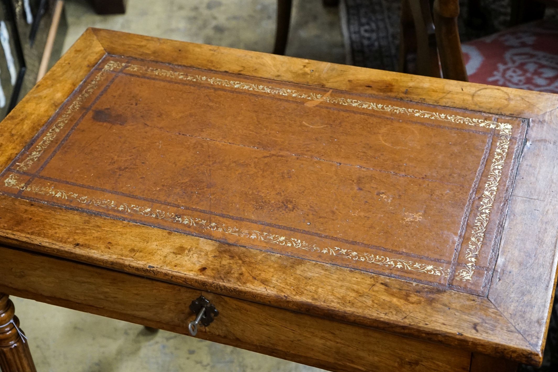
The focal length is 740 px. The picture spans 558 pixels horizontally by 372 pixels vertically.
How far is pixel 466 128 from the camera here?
4.18 feet

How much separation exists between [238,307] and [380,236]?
0.75 feet

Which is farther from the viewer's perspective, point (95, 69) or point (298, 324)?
point (95, 69)

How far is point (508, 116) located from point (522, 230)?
285 mm

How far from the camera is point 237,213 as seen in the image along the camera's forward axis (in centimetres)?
111

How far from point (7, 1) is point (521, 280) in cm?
175

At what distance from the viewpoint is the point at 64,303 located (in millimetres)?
1171

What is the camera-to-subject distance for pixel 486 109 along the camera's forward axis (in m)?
1.31

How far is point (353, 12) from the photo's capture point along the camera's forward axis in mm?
3021

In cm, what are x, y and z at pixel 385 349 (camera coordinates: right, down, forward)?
(15, 22, 101)

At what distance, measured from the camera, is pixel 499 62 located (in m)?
1.84

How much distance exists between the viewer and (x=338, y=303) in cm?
98

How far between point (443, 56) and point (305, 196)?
1.94 feet

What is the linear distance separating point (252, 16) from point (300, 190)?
200 centimetres

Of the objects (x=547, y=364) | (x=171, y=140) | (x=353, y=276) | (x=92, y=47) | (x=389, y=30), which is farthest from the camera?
(x=389, y=30)

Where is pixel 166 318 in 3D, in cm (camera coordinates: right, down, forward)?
(-17, 20, 112)

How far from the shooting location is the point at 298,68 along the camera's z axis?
1424mm

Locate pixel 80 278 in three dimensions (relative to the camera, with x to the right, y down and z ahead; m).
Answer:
(-0.30, 0.14, 1.12)

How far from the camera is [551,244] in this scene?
1052 millimetres

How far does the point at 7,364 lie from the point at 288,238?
0.59 metres

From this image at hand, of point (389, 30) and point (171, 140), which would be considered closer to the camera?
point (171, 140)

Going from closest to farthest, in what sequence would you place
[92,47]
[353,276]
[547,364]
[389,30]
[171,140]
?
[353,276], [171,140], [92,47], [547,364], [389,30]

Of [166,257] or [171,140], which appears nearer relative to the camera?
[166,257]
